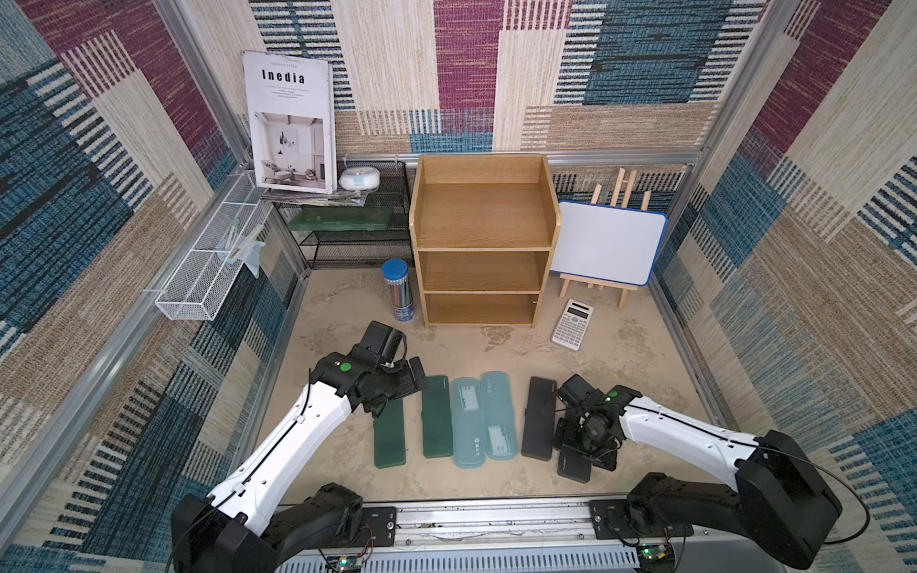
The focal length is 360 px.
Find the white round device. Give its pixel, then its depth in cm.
(352, 178), 87.8 cm
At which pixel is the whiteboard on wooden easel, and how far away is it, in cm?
(616, 245), 101.1 cm
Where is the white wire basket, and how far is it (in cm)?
(193, 292), 70.9 cm
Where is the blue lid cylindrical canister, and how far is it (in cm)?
(395, 271), 93.8 cm
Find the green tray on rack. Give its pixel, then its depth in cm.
(309, 218), 100.8 cm
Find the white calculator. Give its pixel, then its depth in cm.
(571, 330), 104.2 cm
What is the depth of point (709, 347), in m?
0.985
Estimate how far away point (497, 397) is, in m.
0.924
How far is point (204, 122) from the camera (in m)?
0.814
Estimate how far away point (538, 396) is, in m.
0.916
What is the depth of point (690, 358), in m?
1.043
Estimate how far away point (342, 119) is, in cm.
88.6
